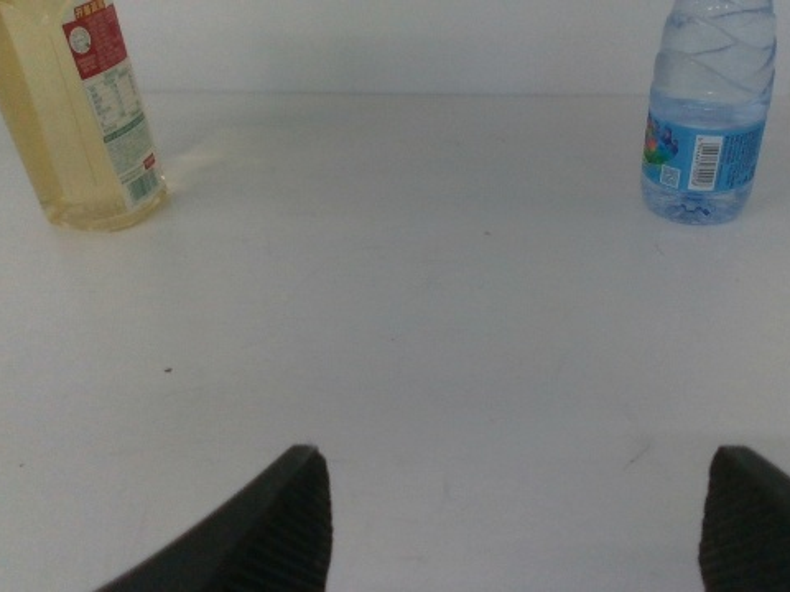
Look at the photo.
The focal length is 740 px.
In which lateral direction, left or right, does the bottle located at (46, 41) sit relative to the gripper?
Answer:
left
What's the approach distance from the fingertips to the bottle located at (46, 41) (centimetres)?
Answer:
29.5 cm
